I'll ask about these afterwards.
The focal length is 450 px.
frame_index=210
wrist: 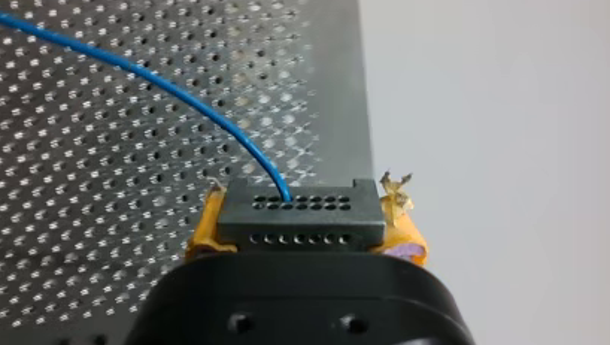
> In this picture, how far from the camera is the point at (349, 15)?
16in
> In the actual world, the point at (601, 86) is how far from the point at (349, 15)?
10in
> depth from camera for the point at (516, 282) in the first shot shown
16in
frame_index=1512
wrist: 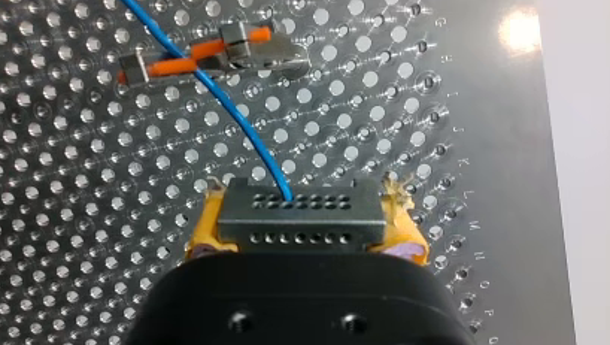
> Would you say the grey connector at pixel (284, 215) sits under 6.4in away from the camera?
yes
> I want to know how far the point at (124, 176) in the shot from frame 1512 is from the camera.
12in
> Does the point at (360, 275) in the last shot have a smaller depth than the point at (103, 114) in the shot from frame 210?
yes
